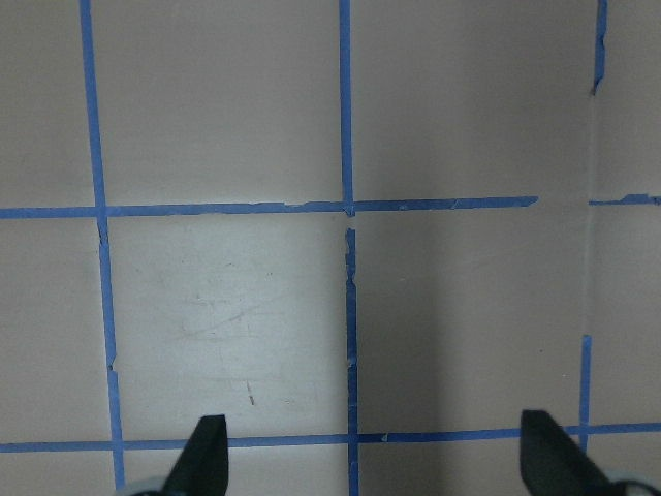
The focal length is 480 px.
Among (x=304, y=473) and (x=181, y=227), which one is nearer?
(x=181, y=227)

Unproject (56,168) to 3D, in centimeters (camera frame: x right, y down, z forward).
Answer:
(-26.7, -7.8, 46.1)

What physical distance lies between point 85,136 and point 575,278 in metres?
0.50

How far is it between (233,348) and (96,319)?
0.14 m

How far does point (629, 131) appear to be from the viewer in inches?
18.45

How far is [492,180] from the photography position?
47.1cm

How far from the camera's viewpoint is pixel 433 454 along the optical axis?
50.1cm

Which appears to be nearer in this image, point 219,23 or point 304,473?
point 219,23

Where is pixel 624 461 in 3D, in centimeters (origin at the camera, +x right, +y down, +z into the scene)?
(30.9, 22.5, 50.7)

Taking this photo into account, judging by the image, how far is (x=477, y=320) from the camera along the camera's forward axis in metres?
0.49

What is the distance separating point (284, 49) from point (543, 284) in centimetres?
34.4

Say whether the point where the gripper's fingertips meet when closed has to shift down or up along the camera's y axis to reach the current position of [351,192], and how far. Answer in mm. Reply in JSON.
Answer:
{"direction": "up", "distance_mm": 114}

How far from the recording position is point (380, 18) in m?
0.45

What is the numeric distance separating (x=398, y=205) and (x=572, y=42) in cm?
22.7

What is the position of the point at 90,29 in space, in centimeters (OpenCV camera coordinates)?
(-22.8, -20.7, 44.7)

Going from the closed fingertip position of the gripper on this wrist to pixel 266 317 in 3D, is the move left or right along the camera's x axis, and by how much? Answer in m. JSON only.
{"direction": "left", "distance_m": 0.079}

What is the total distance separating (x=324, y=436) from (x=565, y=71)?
43.4cm

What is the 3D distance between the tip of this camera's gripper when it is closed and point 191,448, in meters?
0.06

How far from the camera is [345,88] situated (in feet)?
1.50

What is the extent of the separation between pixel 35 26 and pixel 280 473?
49.9 centimetres

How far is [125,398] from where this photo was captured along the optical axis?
48.7 cm

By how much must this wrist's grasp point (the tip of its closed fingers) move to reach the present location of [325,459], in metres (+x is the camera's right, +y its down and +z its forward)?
(-0.020, 0.161, 0.339)

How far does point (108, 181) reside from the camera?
463 mm

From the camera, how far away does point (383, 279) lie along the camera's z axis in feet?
1.57
